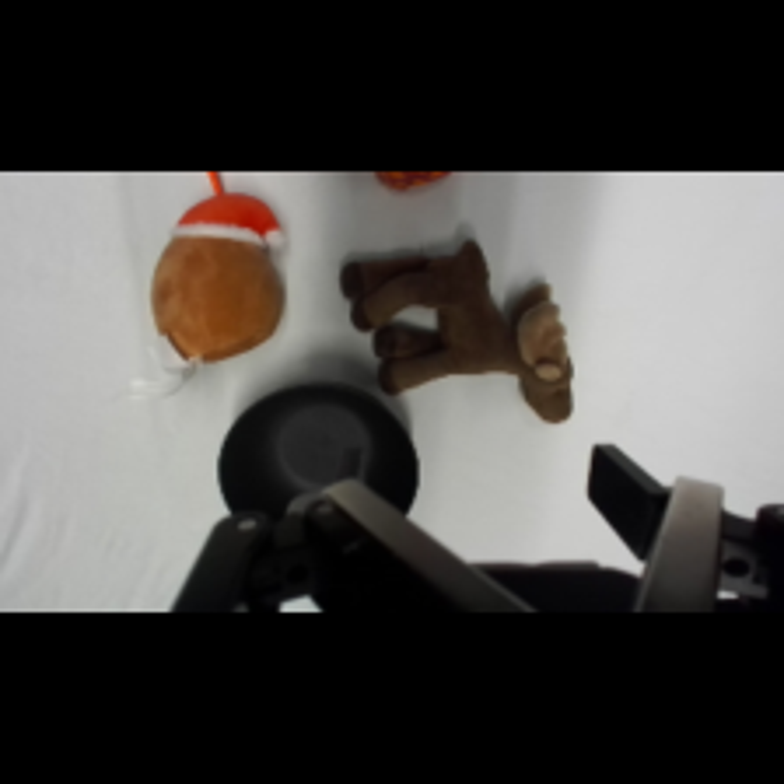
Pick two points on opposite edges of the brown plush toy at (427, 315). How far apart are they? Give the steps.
True size ≈ 18.4 cm
Edge pixels: (350, 301), (564, 340)
Apparent size = sqrt((564 - 350)^2 + (340 - 301)^2) = 218 px
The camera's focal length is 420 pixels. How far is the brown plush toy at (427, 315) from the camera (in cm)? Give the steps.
Distance from the camera = focal length * true size / apparent size = 420 * 18.4 / 218 = 35.4 cm
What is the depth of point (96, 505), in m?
0.430
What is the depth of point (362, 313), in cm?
36.7
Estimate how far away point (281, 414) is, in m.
0.408
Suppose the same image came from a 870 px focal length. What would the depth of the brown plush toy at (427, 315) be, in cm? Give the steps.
Distance from the camera = focal length * true size / apparent size = 870 * 18.4 / 218 = 73.4 cm
